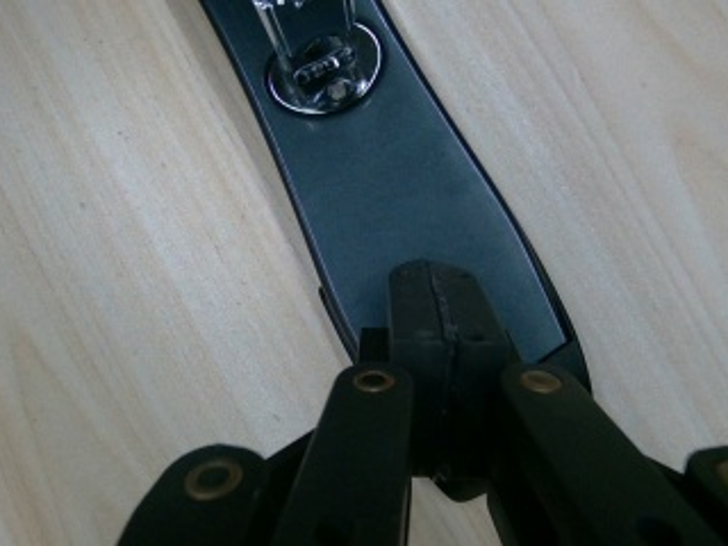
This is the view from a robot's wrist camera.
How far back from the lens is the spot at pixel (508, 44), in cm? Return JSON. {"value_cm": 13}
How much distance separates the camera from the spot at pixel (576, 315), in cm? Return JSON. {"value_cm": 12}
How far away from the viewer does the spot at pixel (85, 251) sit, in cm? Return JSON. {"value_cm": 13}
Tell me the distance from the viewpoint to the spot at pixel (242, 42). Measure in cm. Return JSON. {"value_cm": 12}
